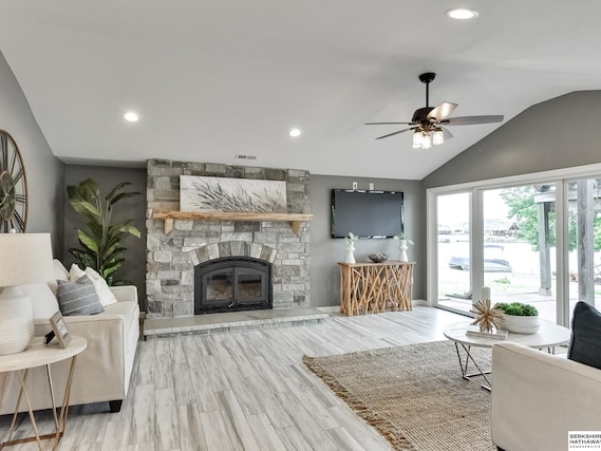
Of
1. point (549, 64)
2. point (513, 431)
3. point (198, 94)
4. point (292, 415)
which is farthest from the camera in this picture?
point (198, 94)

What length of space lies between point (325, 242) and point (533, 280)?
2891 mm

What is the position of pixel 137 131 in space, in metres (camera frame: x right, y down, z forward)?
(-1.88, -1.09, 4.36)

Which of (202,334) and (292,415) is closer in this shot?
(292,415)

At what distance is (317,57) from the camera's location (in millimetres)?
3182

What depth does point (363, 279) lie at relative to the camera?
18.8 ft

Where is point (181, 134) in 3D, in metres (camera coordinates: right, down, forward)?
(-1.43, -1.09, 4.49)

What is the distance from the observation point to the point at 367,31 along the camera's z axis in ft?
8.87

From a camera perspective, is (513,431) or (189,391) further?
(189,391)

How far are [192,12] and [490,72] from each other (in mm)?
2655

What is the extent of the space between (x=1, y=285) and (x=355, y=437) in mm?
2172

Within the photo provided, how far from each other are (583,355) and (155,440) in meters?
2.37

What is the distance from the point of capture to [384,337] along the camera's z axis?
4.47m

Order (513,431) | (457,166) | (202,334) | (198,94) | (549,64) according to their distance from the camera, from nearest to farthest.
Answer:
(513,431) → (549,64) → (198,94) → (202,334) → (457,166)

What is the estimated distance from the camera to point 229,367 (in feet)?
11.5

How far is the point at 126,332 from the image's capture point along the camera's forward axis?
2.81 metres

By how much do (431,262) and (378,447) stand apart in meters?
4.58

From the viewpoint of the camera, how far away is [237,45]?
301 centimetres

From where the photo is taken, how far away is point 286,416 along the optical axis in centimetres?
258

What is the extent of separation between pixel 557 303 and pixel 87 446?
15.7ft

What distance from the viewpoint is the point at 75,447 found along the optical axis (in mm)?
2231

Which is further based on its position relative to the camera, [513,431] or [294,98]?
[294,98]

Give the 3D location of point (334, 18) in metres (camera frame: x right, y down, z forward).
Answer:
(0.23, -1.41, 2.53)
